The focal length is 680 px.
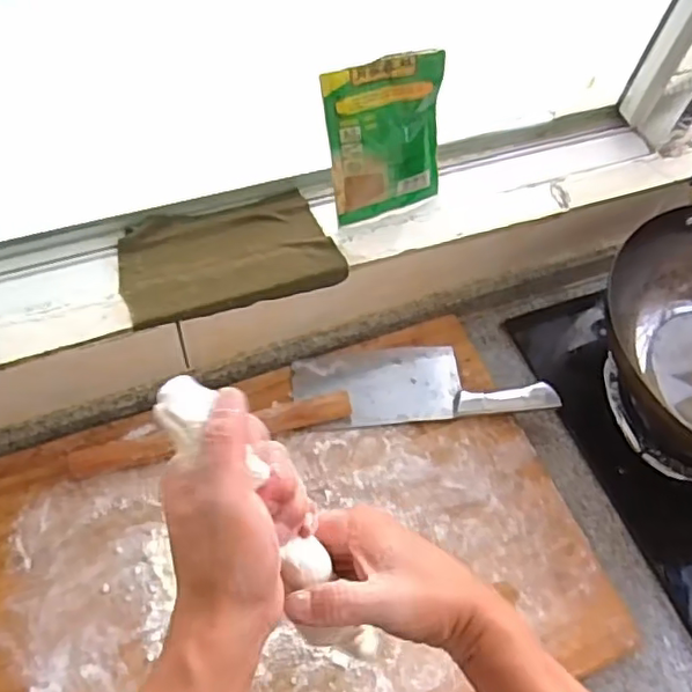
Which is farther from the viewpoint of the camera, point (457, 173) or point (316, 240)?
point (457, 173)

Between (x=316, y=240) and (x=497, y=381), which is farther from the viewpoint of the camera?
(x=497, y=381)

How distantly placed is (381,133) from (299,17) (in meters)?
0.183

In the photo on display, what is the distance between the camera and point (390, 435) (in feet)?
2.344

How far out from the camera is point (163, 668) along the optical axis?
1.071 ft

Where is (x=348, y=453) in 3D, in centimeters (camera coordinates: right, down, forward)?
(0.3, 11.1, 70.3)

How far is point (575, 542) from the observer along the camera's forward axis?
0.666 meters

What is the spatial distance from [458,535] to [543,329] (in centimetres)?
62.5

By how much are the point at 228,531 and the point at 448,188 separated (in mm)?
509

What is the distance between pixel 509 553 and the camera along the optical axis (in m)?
0.661

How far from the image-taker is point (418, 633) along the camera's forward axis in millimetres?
379

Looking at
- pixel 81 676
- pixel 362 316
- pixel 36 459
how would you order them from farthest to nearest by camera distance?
pixel 362 316 → pixel 36 459 → pixel 81 676

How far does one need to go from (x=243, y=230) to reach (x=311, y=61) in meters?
0.223

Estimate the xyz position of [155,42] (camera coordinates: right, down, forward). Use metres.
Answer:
(-0.199, -0.318, 0.707)

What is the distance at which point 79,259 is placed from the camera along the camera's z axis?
0.646 meters

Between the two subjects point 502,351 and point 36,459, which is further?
point 502,351

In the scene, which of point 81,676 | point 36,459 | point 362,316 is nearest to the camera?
point 81,676

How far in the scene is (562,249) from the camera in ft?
2.677

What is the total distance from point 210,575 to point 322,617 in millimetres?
72

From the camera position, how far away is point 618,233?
829mm

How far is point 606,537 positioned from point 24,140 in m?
0.702

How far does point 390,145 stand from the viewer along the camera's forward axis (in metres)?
0.665

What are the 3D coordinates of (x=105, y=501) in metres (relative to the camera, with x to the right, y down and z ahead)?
(-0.236, 0.153, 0.664)
